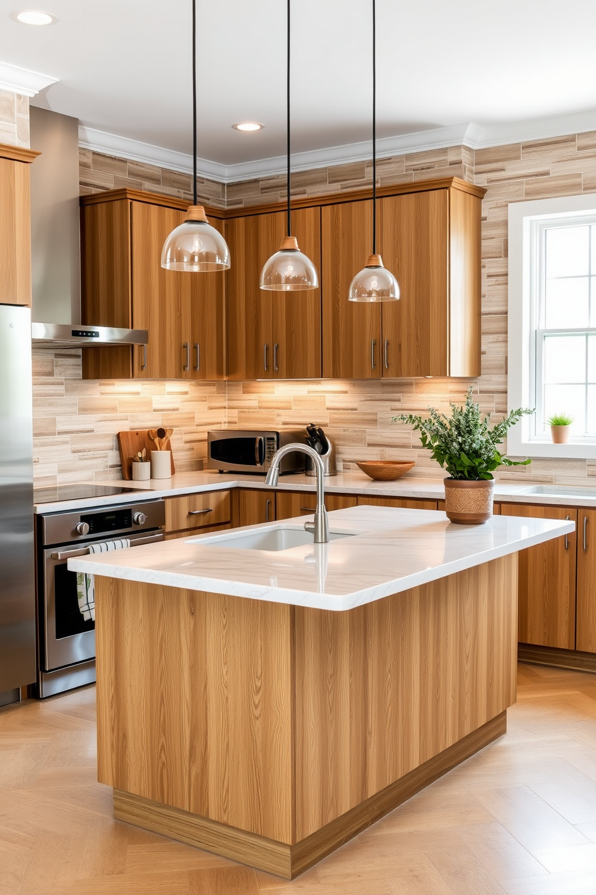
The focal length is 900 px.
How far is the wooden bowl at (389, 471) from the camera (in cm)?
519.1
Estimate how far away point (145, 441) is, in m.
5.395
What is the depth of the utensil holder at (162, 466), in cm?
539.5
